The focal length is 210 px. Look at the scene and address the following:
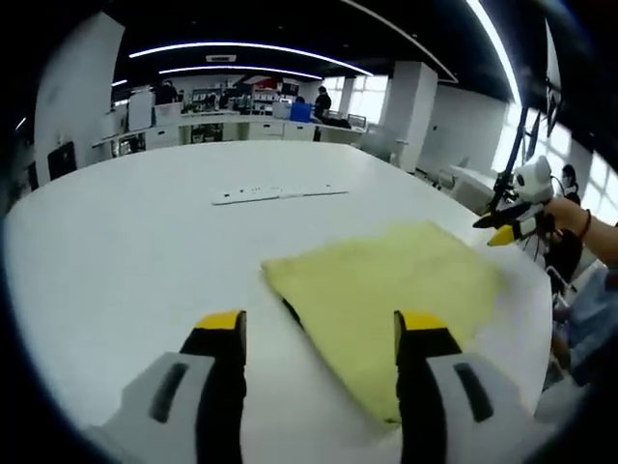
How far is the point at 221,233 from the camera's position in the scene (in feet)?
0.889

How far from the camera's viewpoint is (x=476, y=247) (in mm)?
355

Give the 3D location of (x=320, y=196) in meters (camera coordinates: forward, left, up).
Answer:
(0.419, -0.004, 0.066)

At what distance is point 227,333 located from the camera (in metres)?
0.079

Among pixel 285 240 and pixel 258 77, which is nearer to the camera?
pixel 285 240

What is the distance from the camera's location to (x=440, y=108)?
11.446 ft

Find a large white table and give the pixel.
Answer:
(116,241)

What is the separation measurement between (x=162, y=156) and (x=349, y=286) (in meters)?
0.761

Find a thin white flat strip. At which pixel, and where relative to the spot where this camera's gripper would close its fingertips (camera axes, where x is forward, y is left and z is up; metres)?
(278,193), offset (0.274, 0.077, 0.120)

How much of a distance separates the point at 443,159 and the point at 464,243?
4577 millimetres

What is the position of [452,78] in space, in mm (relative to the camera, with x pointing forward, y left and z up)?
(2819, -2956, 3303)

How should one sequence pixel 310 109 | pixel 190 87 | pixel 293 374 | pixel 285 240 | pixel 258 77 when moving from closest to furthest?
pixel 293 374 → pixel 285 240 → pixel 310 109 → pixel 190 87 → pixel 258 77

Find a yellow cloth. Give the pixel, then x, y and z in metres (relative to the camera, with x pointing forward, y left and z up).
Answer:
(392, 291), at (0.223, -0.088, -0.074)

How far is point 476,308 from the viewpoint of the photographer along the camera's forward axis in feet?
0.684

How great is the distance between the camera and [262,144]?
30.09 inches

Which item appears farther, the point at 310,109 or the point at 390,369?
the point at 310,109

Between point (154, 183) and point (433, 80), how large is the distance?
4897 millimetres

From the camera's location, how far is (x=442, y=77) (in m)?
3.003

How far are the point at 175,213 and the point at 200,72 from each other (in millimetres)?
6600

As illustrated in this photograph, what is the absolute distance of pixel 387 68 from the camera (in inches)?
143.26
